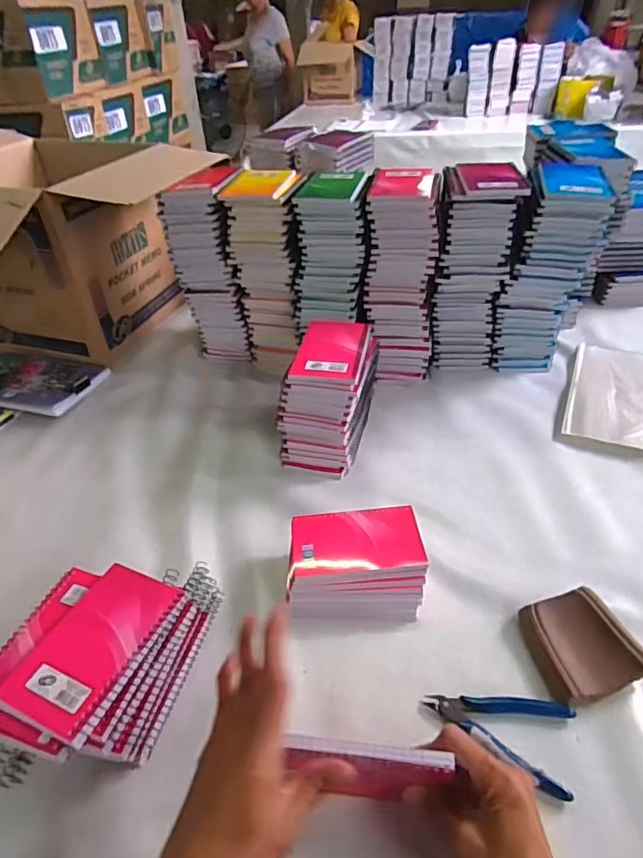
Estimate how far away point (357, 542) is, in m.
0.53
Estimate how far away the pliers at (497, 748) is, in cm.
43.4
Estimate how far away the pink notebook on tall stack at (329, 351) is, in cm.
65.3
